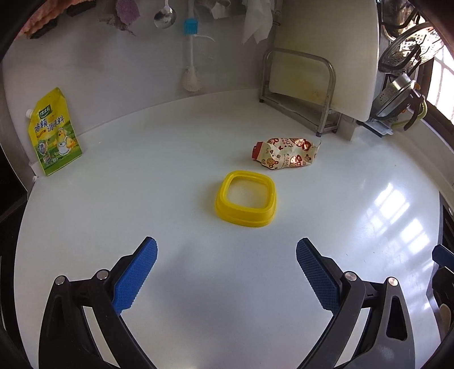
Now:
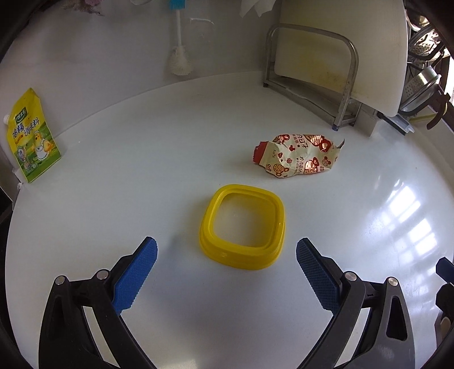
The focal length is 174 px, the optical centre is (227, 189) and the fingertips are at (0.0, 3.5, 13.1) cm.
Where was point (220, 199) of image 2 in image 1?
[230, 180]
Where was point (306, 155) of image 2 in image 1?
[291, 153]
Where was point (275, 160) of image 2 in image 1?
[268, 155]
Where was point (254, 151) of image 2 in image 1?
[253, 150]
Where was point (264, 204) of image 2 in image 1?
[260, 184]
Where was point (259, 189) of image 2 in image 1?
[258, 174]
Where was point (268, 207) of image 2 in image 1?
[264, 186]
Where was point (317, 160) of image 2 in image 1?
[300, 156]
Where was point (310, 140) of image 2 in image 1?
[294, 142]
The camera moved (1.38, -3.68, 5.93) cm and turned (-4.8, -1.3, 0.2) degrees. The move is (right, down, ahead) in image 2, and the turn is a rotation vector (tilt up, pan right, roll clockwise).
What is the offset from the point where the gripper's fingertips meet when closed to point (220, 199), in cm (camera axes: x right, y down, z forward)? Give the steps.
In image 1: (230, 180)
Lens distortion: small
With the camera's turn undone = (230, 180) rotated by (4.8, 1.3, -0.2) degrees = (234, 165)
Parallax in y = 165 - 199 = -34 px
Pixels from centre = 165 - 189 = -24 px
Depth = (focal length · move down - pixels from centre · move ahead) / parallax = (174 · (-3.68) - (-24) · 5.93) / (-34) = (-640.32 - (-142.32)) / (-34) = -498 / (-34) = 14.6 cm
Right of the camera = (x - centre x) · depth / focal length = (220 - 227) · 14.6 / 174 = -0.6 cm
Down from the camera = (y - centre y) · depth / focal length = (199 - 189) · 14.6 / 174 = 0.8 cm
Offset = (right, down, depth) - fingertips = (-0.6, 0.8, 14.6) - (0.0, 3.5, 13.1) = (-0.6, -2.7, 1.5) cm
Would the fingertips close on that exact spot? no
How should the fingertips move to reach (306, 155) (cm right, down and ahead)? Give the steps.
In image 1: (291, 153)
Lens distortion: too large to triangulate
Depth ≈ 17.0 cm
Right of the camera ≈ 8.5 cm
Down from the camera ≈ -3.6 cm
Offset = (right, down, depth) - fingertips = (8.5, -3.6, 17.0) - (0.0, 3.5, 13.1) = (8.5, -7.1, 3.9) cm
Would the fingertips close on that exact spot? no
